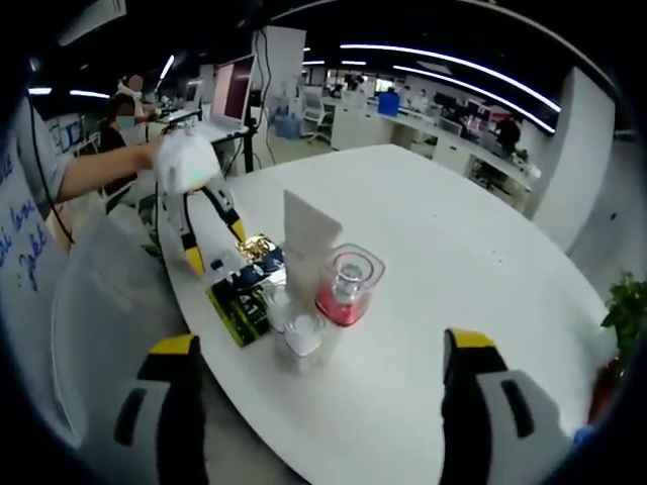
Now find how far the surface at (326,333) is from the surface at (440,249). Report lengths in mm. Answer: about 365 millimeters
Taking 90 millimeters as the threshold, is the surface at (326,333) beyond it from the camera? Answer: yes
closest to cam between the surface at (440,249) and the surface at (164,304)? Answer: the surface at (164,304)
